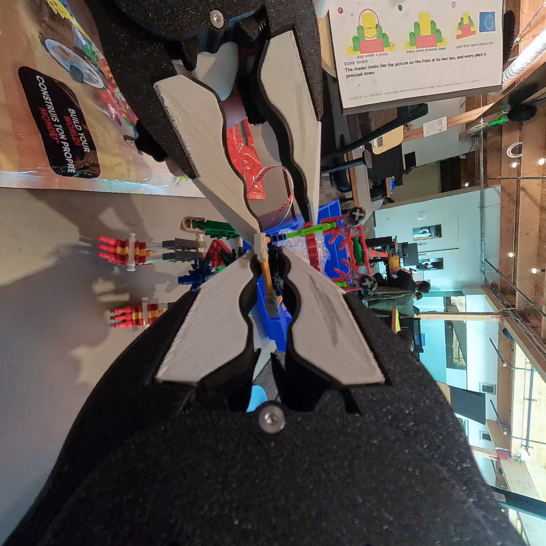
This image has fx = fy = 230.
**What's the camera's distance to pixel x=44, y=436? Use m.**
0.163

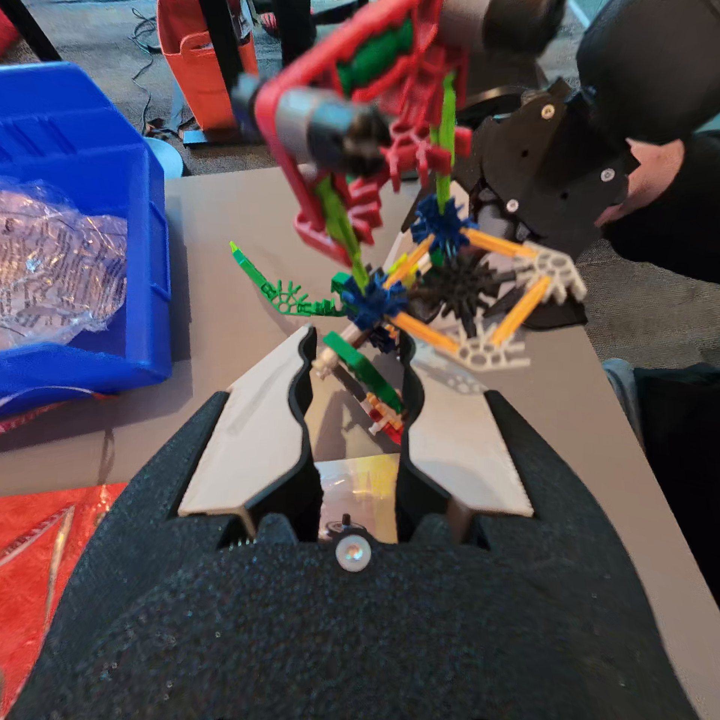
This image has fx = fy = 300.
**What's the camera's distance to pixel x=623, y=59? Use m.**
0.084

